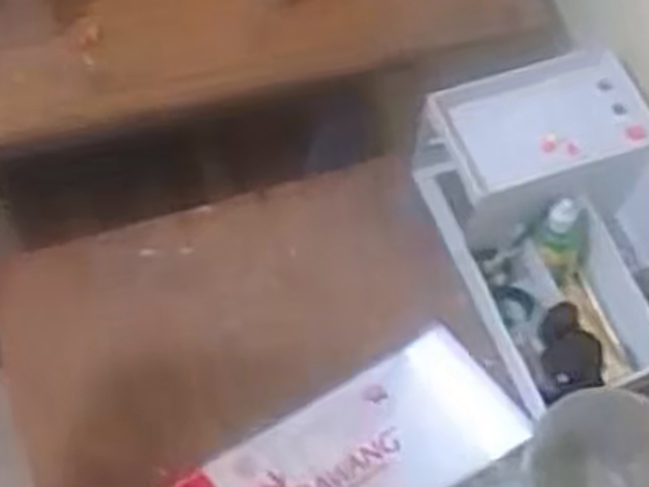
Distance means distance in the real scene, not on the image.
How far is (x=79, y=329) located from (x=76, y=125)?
5.93 inches

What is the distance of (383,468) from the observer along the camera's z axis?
75.3 centimetres

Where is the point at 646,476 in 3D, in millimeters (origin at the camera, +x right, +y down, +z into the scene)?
(207, 151, 737)

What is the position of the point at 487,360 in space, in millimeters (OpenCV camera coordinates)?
(117, 84, 813)

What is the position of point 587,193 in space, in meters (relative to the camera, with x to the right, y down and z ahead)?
(0.187, -0.035, 0.815)

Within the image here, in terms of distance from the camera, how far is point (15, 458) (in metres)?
1.450

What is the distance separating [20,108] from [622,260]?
458mm

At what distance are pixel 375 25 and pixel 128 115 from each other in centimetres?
20.0

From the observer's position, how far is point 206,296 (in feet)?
2.729

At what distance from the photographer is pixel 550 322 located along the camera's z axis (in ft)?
2.595

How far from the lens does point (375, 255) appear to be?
0.841m

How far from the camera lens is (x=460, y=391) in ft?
2.576

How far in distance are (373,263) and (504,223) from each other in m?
0.100

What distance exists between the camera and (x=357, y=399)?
2.579ft

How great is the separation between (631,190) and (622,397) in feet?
0.606

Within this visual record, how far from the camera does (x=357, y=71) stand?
34.10 inches

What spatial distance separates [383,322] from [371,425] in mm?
96

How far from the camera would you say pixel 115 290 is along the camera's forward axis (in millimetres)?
817

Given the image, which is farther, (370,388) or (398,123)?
(398,123)
